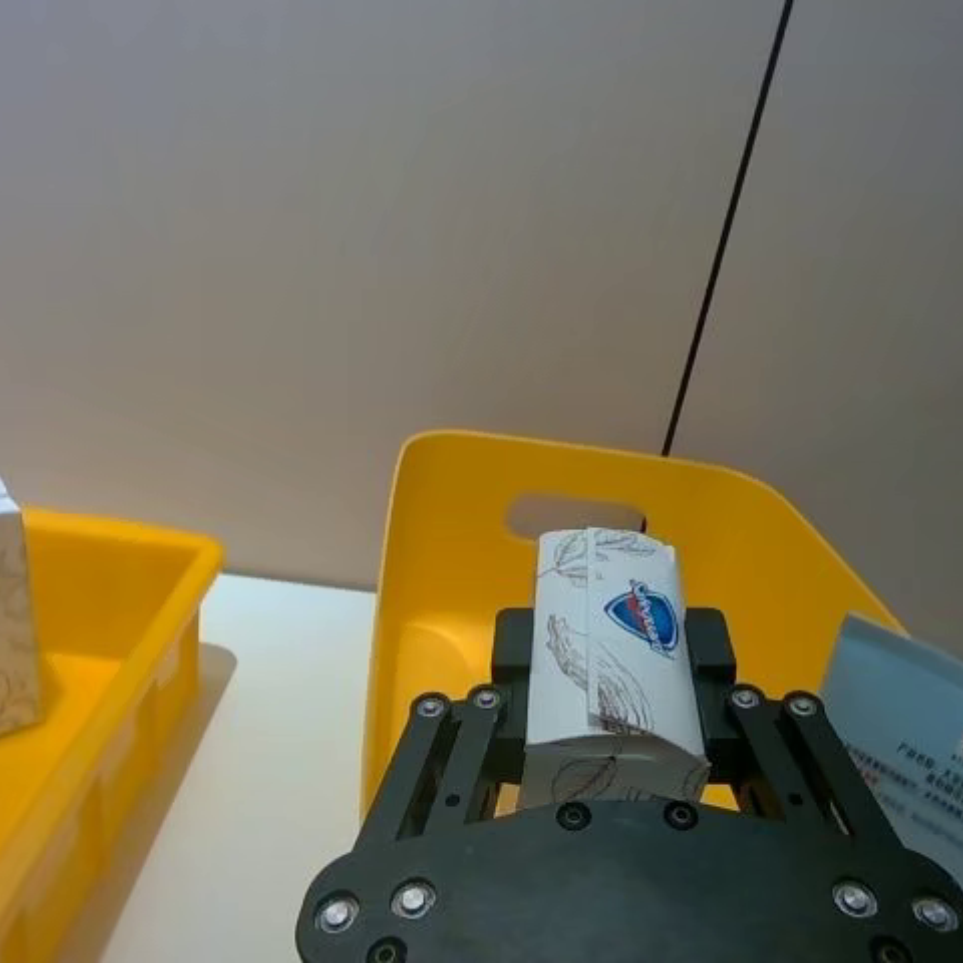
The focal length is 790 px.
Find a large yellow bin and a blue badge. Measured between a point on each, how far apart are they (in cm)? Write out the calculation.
Large yellow bin: pixel (757, 562), depth ≈ 42.6 cm
Blue badge: pixel (643, 610), depth ≈ 16.4 cm
Difference in the image plane ≈ 9.0 cm
Depth difference = 42.6 - 16.4 = 26.2 cm
Total distance = √(difference in the image plane² + depth difference²) = √(9.0² + 26.2²) = 27.7 cm
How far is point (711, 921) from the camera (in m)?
0.104
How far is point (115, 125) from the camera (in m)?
0.353
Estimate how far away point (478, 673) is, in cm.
42.6
